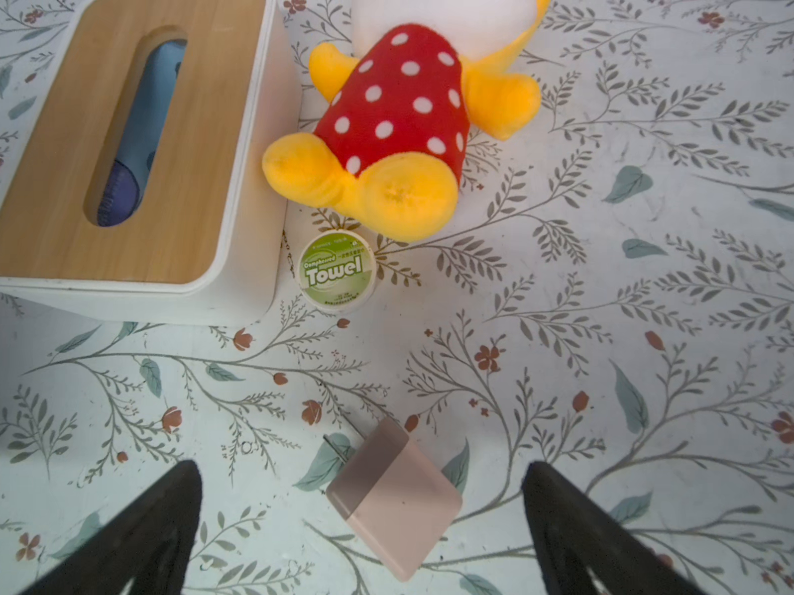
[request] Quick one: in the image, is the pale pink plug adapter at (396, 500) down or up from the round green label at (336, 272)?
[reply] Down.
[request] Say right or left: where are the gripper jaws relative to the pale pink plug adapter at (396, 500) in the photo?
[reply] Left.
[request] Tell me: which way should the gripper move sideways to avoid the round green label at (336, 272), left or right?
[reply] Right.
